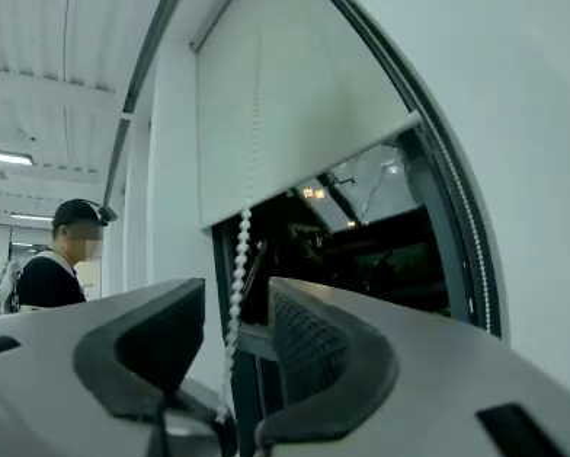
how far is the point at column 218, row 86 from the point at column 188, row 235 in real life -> 63.2 cm
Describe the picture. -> A gripper's two dark-padded jaws are open near a beaded chain hanging in front of a window with a partly lowered pale blind, while a person in a cap stands at the left.
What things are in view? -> Gripper jaws, roller blind, beaded chains, window, person, ceiling lights
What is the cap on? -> The person's head
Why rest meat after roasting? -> Resting lets the juices settle back through the meat, so less runs out when it is cut.
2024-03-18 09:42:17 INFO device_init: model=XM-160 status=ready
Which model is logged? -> XM-160
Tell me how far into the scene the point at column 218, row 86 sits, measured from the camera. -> 76.0 cm
